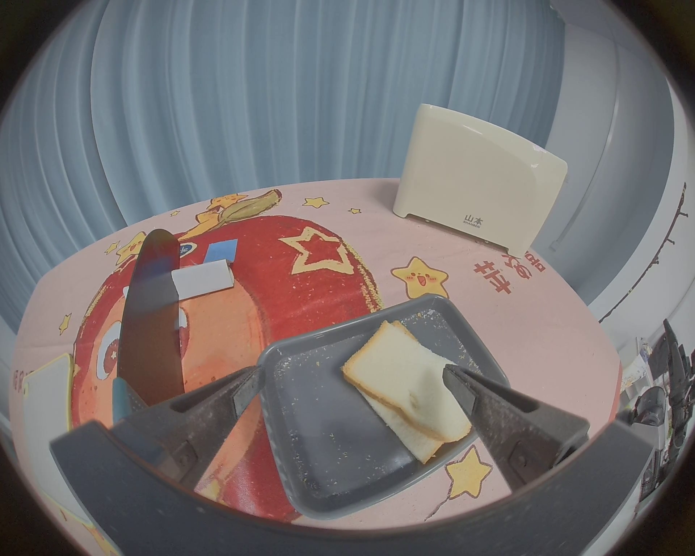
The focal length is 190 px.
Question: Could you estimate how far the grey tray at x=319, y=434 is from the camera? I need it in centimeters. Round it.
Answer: 9 centimeters

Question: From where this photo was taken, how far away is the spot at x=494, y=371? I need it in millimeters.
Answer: 112 millimeters

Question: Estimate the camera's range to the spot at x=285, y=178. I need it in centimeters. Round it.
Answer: 77 centimeters

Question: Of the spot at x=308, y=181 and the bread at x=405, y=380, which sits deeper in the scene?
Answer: The spot at x=308, y=181

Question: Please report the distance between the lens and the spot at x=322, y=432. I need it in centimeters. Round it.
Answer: 9 centimeters

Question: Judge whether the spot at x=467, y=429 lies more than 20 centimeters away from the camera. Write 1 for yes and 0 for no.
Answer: 0

